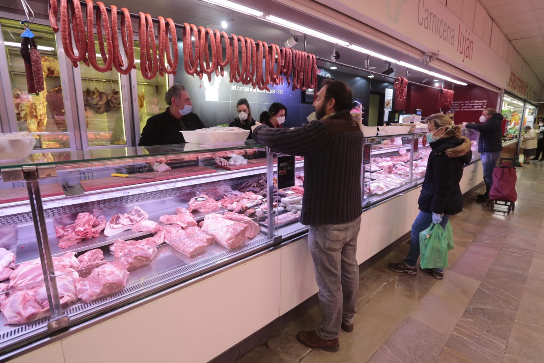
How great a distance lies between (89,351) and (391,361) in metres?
2.12

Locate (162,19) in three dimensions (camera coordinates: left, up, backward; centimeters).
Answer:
(88, 131, -231)

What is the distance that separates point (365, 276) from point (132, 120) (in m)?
4.65

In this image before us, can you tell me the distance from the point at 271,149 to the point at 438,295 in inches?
101

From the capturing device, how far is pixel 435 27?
4.44 metres

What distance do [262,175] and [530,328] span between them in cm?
297

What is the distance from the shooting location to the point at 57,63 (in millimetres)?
4474

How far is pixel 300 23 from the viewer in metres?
3.16

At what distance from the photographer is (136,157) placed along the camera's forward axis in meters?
1.60

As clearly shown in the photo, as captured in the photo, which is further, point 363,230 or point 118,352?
point 363,230

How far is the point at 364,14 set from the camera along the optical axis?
3.10m

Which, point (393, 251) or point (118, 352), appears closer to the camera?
point (118, 352)

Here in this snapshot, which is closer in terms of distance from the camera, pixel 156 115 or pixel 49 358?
pixel 49 358

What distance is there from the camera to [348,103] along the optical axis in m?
2.10

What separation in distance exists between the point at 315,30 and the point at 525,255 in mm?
4330

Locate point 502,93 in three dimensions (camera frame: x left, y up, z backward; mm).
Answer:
(-7248, 2754, -8675)

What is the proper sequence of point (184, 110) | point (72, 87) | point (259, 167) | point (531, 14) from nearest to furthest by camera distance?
1. point (259, 167)
2. point (184, 110)
3. point (72, 87)
4. point (531, 14)

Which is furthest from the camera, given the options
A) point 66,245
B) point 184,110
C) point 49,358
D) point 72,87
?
point 72,87

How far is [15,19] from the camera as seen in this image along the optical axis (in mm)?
3998

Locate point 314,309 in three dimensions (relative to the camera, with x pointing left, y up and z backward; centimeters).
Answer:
(-44, -130, -292)

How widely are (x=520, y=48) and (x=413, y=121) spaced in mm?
6111

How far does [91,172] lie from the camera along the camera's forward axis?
243 centimetres

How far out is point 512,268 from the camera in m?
3.67
